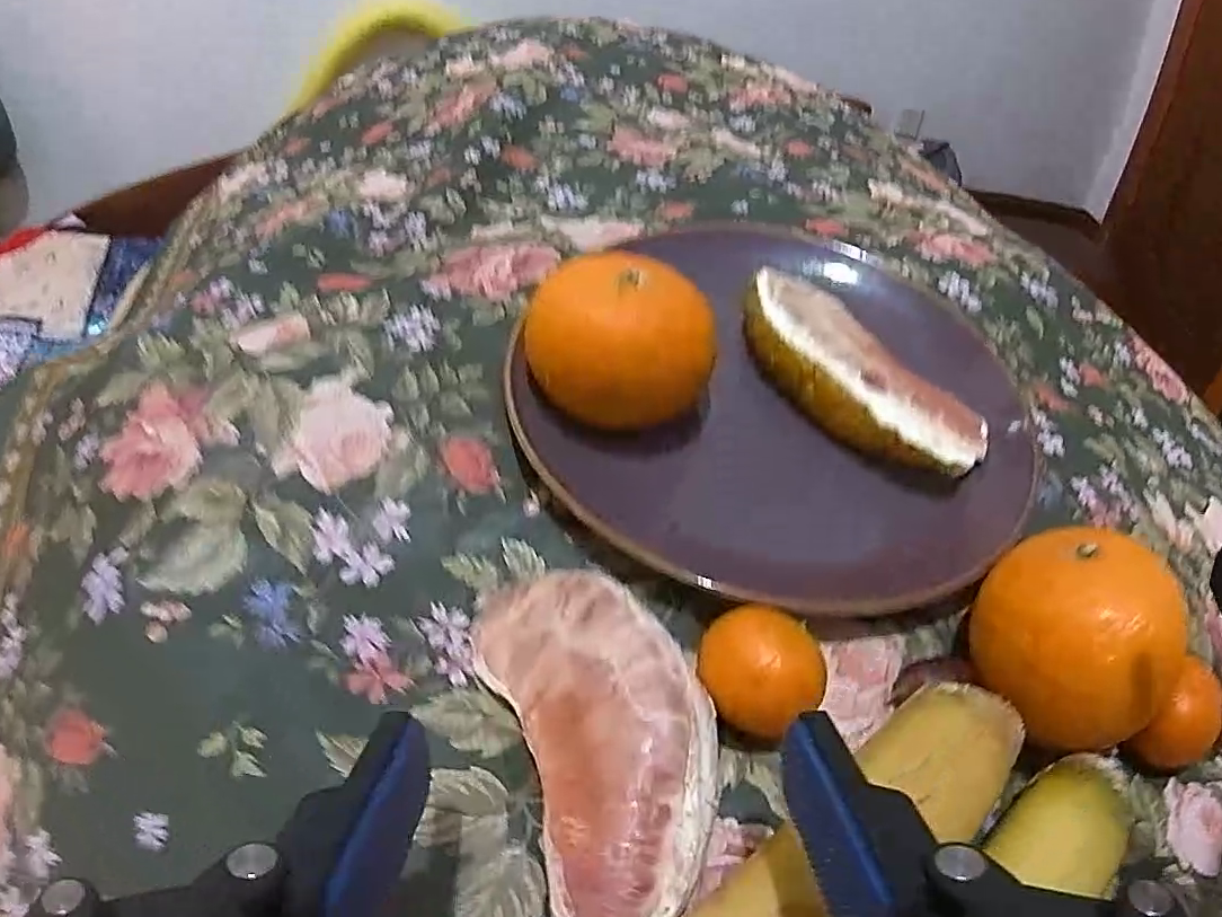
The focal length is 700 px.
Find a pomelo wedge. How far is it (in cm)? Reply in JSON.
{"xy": [866, 384], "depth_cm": 22.0}
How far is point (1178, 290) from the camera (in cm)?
140.5
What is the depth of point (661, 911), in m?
0.13
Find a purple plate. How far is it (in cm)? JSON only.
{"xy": [786, 543], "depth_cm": 20.7}
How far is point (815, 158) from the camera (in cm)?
41.9
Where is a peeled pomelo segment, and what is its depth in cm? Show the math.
Position in the image: (618, 757)
Endpoints: (541, 784), (716, 732)
Size in pixels = √((716 - 541)² + (784 - 732)²) = 183 px
Actual size ≈ 4.2 cm
Depth = focal length · actual size / size in pixels = 700 · 4.2 / 183 = 16.1 cm
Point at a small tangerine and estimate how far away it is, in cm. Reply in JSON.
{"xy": [762, 668], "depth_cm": 15.9}
